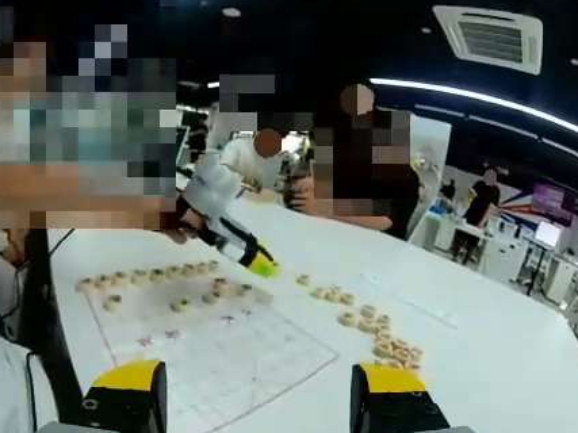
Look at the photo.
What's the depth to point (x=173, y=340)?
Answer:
29.4cm
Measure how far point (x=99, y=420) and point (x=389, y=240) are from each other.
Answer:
115.7cm
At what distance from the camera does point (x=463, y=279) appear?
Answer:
80.5cm
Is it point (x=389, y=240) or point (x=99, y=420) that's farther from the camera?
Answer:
point (x=389, y=240)
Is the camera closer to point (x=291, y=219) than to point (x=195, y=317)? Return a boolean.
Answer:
false
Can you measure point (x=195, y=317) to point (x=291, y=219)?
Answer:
72.9cm
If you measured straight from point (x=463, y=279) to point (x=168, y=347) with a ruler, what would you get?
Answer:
89.3cm
